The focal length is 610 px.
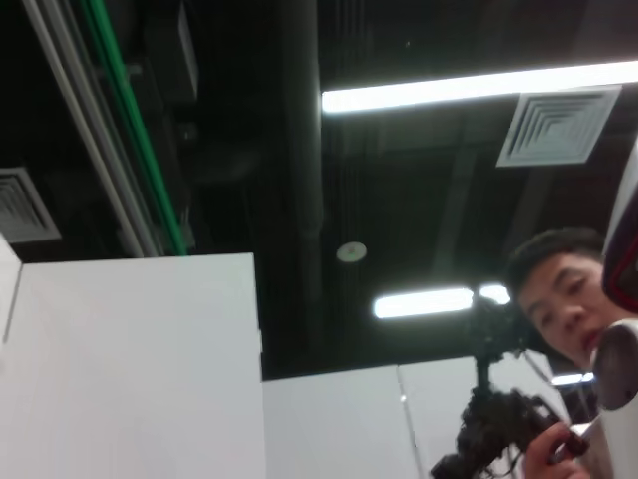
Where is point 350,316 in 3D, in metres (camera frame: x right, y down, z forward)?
(0.252, 0.491, 4.022)

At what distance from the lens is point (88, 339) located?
959 mm

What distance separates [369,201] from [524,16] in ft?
3.937

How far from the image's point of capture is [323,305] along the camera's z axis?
12.944 feet

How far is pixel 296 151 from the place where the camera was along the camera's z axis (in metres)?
2.847

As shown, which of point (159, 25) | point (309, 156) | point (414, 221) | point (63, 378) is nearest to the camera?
point (63, 378)

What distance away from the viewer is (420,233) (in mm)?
3551

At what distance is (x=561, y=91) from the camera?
2.766 meters

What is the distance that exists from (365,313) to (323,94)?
175.9cm

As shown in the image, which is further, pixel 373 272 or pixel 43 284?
pixel 373 272

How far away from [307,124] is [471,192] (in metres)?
1.090

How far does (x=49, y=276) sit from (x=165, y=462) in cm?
38.4

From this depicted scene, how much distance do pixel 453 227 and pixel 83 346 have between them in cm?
283.6

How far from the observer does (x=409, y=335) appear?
12.936 feet

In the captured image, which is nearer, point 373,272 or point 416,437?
point 416,437

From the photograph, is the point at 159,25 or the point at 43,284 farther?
the point at 159,25

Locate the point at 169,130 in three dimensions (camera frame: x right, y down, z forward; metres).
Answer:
(-0.652, -0.516, 2.790)

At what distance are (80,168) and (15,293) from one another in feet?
6.184

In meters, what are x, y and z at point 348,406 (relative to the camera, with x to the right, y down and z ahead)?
(0.096, 0.435, 1.616)

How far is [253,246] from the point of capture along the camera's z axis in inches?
137.01

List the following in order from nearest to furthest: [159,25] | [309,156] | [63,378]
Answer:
[63,378]
[159,25]
[309,156]

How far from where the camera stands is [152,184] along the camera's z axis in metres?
2.789

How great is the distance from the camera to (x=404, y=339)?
154.49 inches
